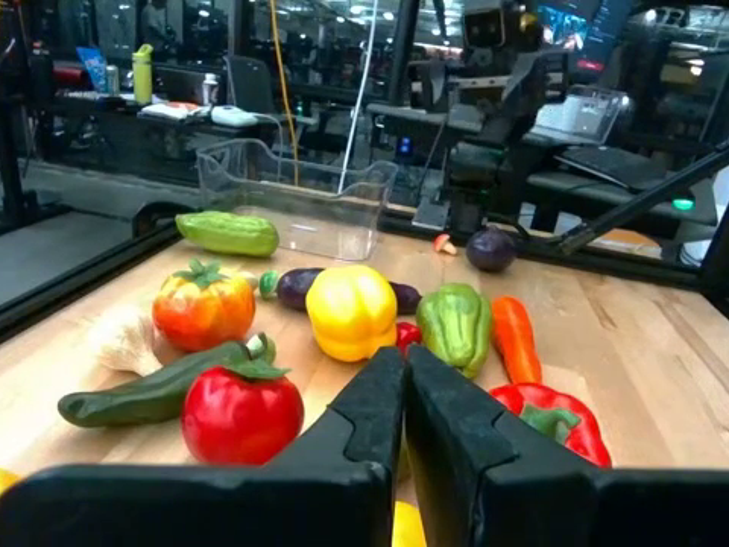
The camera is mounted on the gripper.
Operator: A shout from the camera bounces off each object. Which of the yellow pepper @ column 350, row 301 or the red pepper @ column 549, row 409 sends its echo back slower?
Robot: the yellow pepper
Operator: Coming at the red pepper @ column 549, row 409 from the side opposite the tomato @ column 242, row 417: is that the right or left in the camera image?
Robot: right
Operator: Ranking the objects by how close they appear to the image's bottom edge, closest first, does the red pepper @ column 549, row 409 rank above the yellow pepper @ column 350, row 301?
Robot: yes
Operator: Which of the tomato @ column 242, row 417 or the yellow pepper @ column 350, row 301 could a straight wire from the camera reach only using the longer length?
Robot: the yellow pepper
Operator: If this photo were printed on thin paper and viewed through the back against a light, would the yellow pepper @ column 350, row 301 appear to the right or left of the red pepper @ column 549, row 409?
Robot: right
